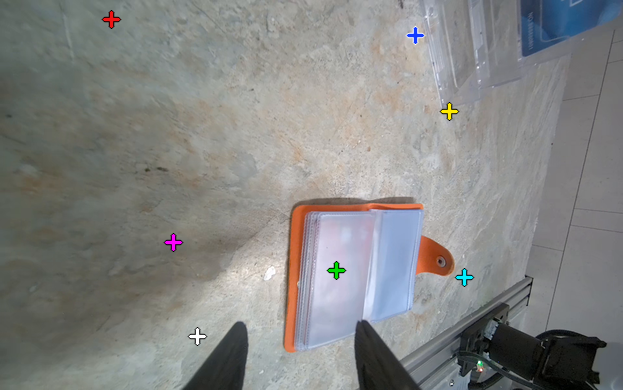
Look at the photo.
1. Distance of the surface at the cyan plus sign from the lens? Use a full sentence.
In this image, the depth of the surface at the cyan plus sign is roughly 13.0 inches.
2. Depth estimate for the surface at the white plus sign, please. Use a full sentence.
Relative to the camera, the surface at the white plus sign sits at a depth of 4.9 inches.
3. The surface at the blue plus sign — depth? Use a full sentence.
Relative to the camera, the surface at the blue plus sign sits at a depth of 7.4 inches.
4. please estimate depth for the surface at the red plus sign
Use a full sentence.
The estimated depth of the surface at the red plus sign from the camera is 3.4 inches.
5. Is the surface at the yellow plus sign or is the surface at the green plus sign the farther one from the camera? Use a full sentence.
As for the surface at the yellow plus sign and the surface at the green plus sign, the farther away is the surface at the yellow plus sign.
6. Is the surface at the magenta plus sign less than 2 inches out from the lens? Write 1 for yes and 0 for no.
0
